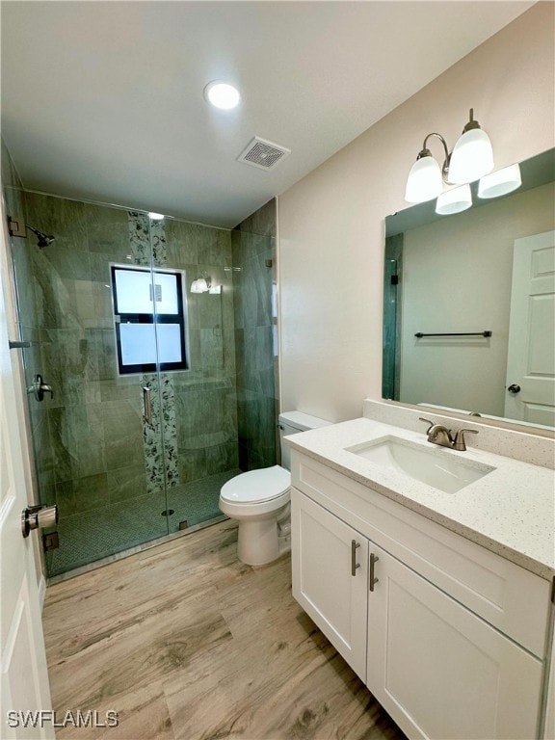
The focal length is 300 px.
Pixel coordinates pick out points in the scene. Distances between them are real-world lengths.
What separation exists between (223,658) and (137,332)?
2.09 m

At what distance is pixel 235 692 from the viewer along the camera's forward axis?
1130mm

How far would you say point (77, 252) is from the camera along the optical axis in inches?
85.7

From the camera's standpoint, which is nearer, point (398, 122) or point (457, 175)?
point (457, 175)

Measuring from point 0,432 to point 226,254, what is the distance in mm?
2494

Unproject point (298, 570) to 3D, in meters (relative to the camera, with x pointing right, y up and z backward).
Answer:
(0.09, -0.90, -1.34)

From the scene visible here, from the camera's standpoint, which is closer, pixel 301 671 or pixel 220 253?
pixel 301 671

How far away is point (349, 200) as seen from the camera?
1.64 m

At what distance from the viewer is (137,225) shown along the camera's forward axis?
231 centimetres

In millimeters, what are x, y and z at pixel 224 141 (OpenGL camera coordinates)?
(-275, 1175, -1531)

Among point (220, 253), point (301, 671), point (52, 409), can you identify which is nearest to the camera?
point (301, 671)

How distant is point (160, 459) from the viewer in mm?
2557

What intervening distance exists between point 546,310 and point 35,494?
2.48 m

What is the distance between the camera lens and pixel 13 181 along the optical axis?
1.71 m

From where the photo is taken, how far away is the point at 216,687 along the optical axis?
3.77ft

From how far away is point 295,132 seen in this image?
4.88 ft

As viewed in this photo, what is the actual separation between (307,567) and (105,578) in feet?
4.04

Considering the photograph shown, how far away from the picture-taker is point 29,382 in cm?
169

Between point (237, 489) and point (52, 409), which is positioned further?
point (52, 409)

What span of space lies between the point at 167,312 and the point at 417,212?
1.95 meters

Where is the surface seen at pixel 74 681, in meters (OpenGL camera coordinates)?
(-0.80, -1.23, -1.17)

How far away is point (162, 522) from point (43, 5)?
254cm

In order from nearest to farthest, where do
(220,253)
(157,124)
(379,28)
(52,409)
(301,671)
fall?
(379,28), (301,671), (157,124), (52,409), (220,253)
